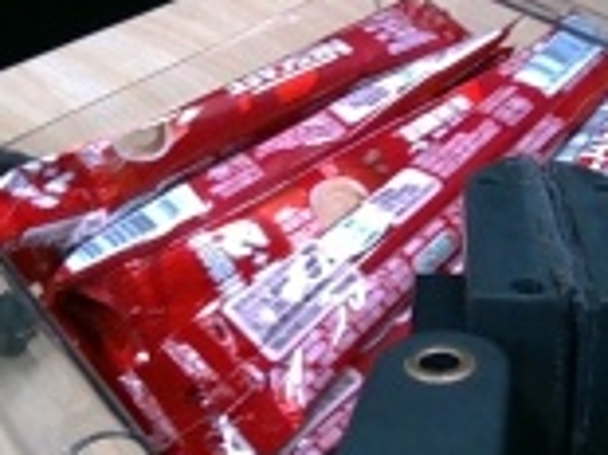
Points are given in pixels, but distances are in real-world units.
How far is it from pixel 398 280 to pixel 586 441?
0.312 feet

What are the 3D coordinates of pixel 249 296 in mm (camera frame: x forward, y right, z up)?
(169, -10, -13)

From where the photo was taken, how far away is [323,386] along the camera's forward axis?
161 millimetres

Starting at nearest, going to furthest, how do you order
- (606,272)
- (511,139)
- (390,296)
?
(606,272), (390,296), (511,139)

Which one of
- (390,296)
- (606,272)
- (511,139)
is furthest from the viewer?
(511,139)

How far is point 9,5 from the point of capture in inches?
39.41

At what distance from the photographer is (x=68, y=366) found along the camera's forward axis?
0.178 meters

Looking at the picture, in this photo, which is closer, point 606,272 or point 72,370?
point 606,272

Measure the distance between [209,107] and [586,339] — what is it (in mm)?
160

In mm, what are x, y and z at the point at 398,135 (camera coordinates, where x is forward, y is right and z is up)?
(205, 23, 22)

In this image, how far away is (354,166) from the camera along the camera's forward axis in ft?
0.645

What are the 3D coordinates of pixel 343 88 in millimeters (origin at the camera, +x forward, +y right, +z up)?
(238, 12, 39)

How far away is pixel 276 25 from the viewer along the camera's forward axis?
269mm

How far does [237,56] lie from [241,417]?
0.132 metres

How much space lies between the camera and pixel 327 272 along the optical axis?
17.0 centimetres

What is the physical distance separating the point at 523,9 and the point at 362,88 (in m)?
0.051

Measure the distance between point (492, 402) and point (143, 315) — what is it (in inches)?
4.69

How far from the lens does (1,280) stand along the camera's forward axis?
202 millimetres

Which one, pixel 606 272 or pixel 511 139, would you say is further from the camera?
pixel 511 139

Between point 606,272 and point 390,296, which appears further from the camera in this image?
point 390,296

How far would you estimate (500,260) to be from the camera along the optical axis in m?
0.084

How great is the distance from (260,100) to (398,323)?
0.083 m

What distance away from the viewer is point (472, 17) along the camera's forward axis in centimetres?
25.3
